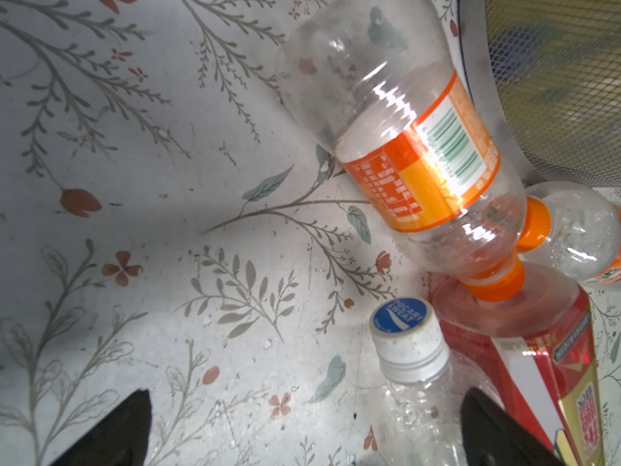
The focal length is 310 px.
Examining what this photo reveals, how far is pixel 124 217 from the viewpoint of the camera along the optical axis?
117 millimetres

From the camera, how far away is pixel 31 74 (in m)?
0.102

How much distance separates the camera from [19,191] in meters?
0.102

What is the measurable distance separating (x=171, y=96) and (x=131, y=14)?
0.096 feet

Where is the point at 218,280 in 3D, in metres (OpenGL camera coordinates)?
(-0.040, -0.019, -0.136)

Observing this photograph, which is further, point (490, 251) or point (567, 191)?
point (567, 191)

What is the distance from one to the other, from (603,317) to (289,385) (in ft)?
1.162

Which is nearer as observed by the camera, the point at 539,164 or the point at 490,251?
the point at 490,251

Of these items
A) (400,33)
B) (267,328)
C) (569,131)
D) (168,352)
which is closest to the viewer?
(400,33)

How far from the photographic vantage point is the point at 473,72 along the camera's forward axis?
203mm

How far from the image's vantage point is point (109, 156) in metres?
0.114

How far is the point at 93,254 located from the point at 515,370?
0.186 m

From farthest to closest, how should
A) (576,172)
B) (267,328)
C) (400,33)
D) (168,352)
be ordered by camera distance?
(576,172)
(267,328)
(168,352)
(400,33)

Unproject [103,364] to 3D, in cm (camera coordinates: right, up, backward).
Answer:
(-7.8, -4.6, -11.6)

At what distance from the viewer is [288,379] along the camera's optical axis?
0.154m

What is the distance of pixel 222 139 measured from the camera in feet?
0.438

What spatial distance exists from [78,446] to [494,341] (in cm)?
16.2

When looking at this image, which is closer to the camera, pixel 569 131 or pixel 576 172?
pixel 569 131

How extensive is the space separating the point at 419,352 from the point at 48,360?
140mm

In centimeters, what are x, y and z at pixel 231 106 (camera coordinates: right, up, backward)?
(-3.5, 5.1, -13.5)

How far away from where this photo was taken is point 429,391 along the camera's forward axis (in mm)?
138

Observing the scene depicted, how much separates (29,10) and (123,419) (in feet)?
0.407

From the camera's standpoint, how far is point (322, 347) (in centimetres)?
16.3
